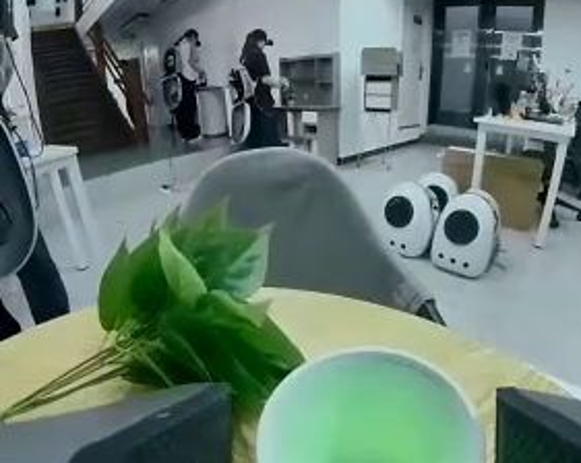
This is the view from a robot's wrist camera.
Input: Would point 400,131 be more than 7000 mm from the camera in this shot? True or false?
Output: False.
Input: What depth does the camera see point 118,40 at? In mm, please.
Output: 5922 mm.
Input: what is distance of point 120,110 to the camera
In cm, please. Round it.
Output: 508 cm.
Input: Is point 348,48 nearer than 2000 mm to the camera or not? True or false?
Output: False.
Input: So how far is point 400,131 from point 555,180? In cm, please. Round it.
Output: 352 cm.
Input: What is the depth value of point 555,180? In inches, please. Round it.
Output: 55 in.
